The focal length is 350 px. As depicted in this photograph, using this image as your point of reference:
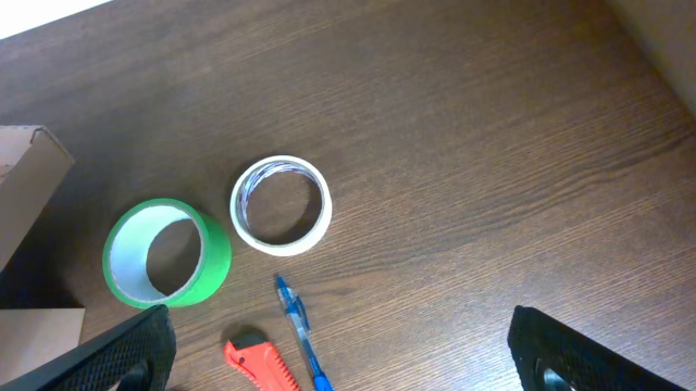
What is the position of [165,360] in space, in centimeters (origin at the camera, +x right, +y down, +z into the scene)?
(-4.6, 4.3, 9.0)

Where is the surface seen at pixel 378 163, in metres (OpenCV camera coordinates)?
(0.033, -0.030, 0.346)

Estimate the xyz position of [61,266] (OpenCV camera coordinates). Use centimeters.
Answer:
(-27.1, 6.9, 33.4)

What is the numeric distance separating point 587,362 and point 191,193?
34.4 centimetres

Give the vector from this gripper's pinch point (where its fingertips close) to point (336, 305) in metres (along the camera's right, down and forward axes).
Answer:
(-0.007, 0.063, 0.216)

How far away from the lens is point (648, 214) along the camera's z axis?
318 mm

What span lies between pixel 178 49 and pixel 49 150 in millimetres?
184

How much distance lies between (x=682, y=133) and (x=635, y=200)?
0.288ft

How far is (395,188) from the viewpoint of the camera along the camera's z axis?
338 millimetres

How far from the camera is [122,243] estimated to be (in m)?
0.295

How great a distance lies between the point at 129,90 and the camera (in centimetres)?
38.5

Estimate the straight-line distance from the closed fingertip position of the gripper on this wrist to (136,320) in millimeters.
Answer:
50

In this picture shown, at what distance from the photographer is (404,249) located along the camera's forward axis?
1.056ft

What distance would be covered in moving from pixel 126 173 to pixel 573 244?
17.13 inches

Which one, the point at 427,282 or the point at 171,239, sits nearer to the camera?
the point at 427,282

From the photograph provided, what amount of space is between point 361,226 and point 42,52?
422mm

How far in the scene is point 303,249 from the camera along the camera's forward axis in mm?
313

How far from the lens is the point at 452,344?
298 millimetres

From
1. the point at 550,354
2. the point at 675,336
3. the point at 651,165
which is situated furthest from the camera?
the point at 651,165

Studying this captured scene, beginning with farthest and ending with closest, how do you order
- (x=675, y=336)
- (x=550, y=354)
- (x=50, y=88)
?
(x=50, y=88) → (x=675, y=336) → (x=550, y=354)

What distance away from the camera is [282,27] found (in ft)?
1.304

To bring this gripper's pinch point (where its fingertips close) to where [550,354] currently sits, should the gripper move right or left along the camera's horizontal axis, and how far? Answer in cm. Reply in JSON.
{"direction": "right", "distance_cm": 4.6}

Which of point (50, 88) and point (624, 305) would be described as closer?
point (624, 305)

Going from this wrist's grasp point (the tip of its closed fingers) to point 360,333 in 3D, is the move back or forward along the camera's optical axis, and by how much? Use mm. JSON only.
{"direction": "forward", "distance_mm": 209}

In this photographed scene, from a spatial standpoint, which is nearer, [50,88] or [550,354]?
[550,354]

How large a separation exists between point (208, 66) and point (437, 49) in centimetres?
25.1

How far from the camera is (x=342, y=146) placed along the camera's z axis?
353mm
